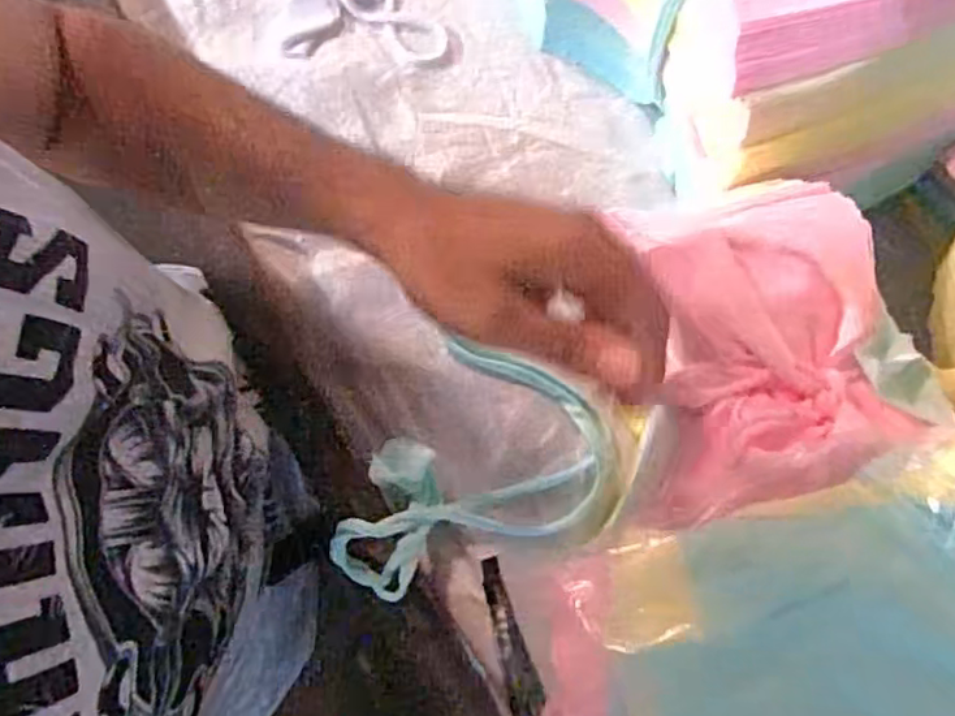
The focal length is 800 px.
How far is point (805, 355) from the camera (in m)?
0.360
